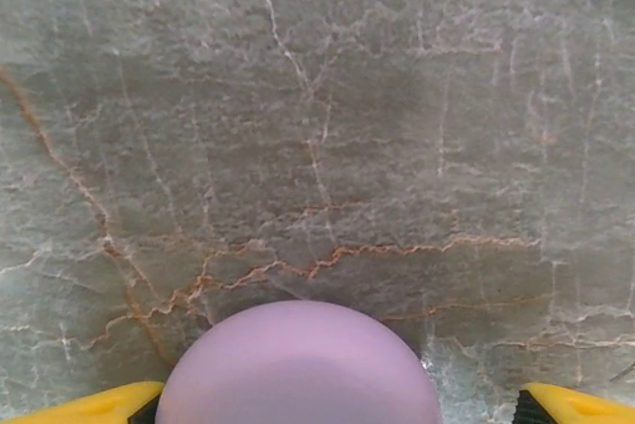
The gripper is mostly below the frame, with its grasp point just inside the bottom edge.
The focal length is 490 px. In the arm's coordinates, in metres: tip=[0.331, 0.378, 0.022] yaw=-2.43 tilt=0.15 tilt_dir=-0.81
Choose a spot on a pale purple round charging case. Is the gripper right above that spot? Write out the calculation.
Pale purple round charging case: pixel (300, 418)
Where the gripper would land: (344, 405)
Error right in the picture ≈ -0.006 m
Error up in the picture ≈ 0.009 m (as if seen from straight overhead; perspective puts the point's pixel below the landing spot)
Picture right, in the arm's axes = (cos(yaw), sin(yaw)) = (cos(-2.43), sin(-2.43)) = (-0.757, -0.653)
Picture up, in the arm's axes = (-sin(yaw), cos(yaw)) = (0.653, -0.757)
Move = error right * picture right + error up * picture up = -0.006 * (-0.757, -0.653) + 0.009 * (0.653, -0.757) = (0.010, -0.003) m
New position = tip + move = (0.331, 0.378) + (0.010, -0.003) = (0.341, 0.375) m
Distance to move = sqrt(0.010^2 + (-0.003)^2) = 0.010 m
Lined up (within 0.02 m)? 0.010 < 0.02, so yes
